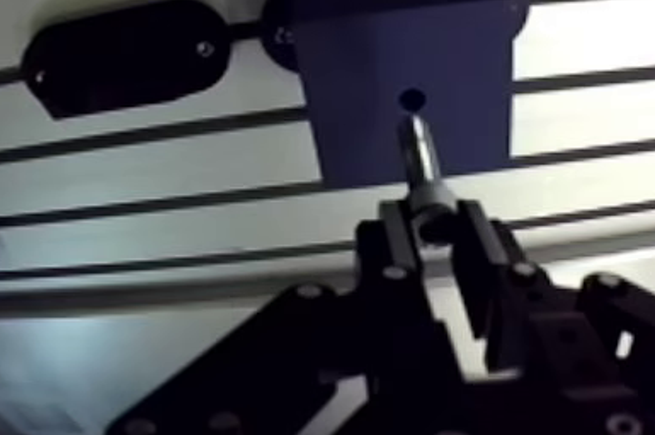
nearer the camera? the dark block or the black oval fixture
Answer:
the dark block
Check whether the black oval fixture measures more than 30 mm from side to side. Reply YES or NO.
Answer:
YES
